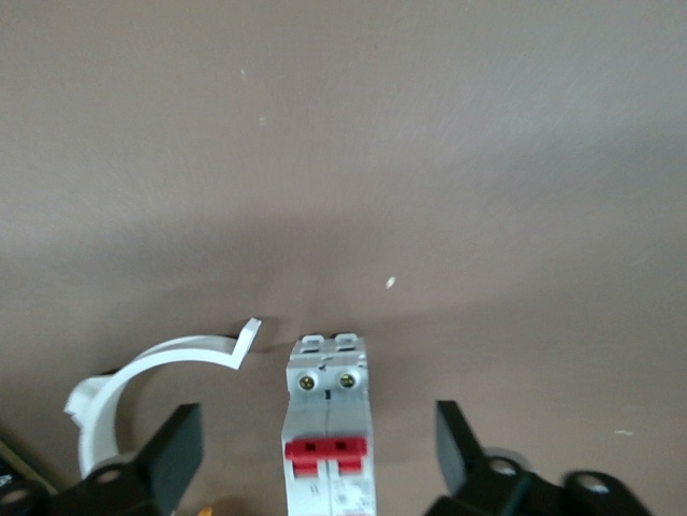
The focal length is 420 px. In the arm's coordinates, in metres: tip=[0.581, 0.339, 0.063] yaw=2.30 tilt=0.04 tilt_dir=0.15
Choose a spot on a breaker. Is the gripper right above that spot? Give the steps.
Breaker: at (327, 446)
Going straight down, the gripper lands at: (323, 382)
Offset right in the image ≈ 0.004 m
Offset up in the image ≈ -0.014 m
Image right, in the arm's axes = (cos(yaw), sin(yaw)) = (cos(2.30), sin(2.30)) = (-0.666, 0.746)
Image up, in the arm's axes = (-sin(yaw), cos(yaw)) = (-0.746, -0.666)
Move = offset right * image right + offset up * image up = 0.004 * (-0.666, 0.746) + (-0.014) * (-0.746, -0.666) = (0.008, 0.012) m
New position = tip + move = (0.581, 0.339) + (0.008, 0.012) = (0.589, 0.351) m
Distance to move = sqrt(0.008^2 + 0.012^2) = 0.014 m
Lined up (within 0.02 m)? 0.014 < 0.02, so yes
